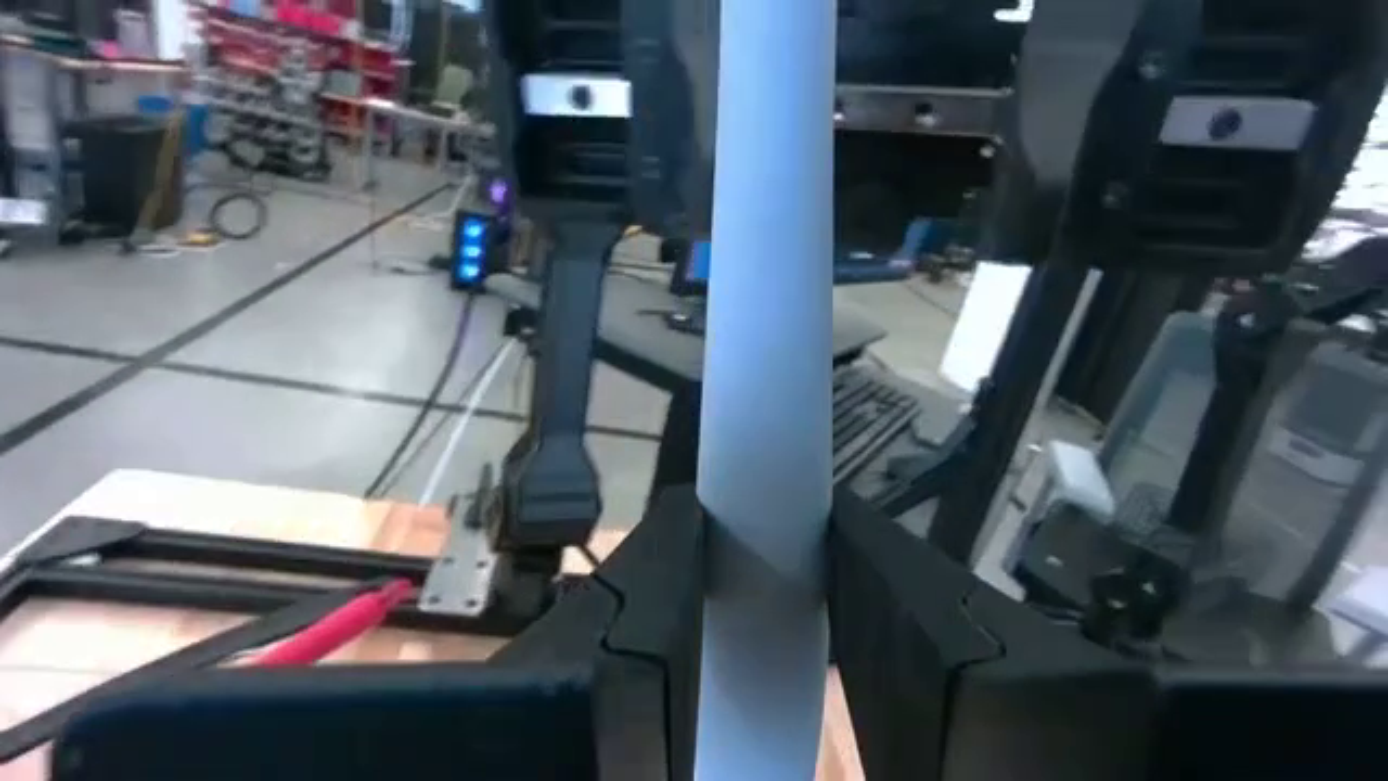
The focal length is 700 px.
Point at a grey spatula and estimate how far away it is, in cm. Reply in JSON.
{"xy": [773, 259], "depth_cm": 10.0}
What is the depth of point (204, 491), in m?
0.68
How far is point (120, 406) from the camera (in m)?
2.31
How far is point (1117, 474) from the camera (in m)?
1.49
